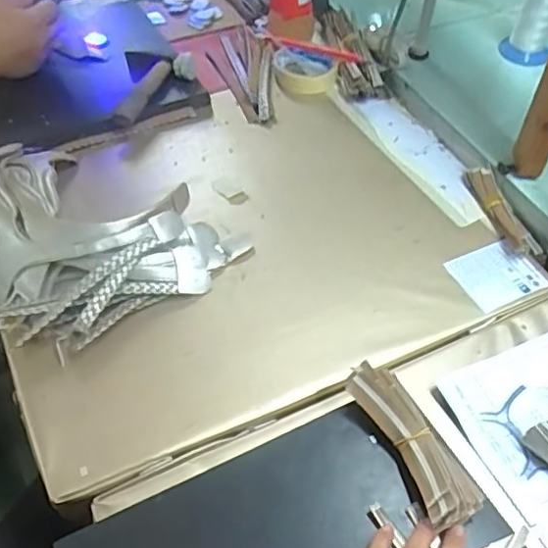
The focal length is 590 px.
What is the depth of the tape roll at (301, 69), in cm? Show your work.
Endpoints: (273, 70), (337, 70)
Real size ≈ 8.8 cm
Size in pixels = 337 − 273 = 64 px
Depth = focal length × real size / size in pixels = 590 × 8.8 / 64 = 81.1 cm
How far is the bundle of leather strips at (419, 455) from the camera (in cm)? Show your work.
Endpoints: (363, 362), (463, 524)
Real size ≈ 15.0 cm
Size in pixels = √((463 − 363)² + (524 − 362)²) = 190 px
Depth = focal length × real size / size in pixels = 590 × 15.0 / 190 = 46.6 cm
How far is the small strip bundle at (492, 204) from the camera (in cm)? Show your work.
Endpoints: (473, 168), (520, 251)
Real size ≈ 10.7 cm
Size in pixels = √((520 − 473)² + (251 − 168)²) = 95 px
Depth = focal length × real size / size in pixels = 590 × 10.7 / 95 = 66.5 cm
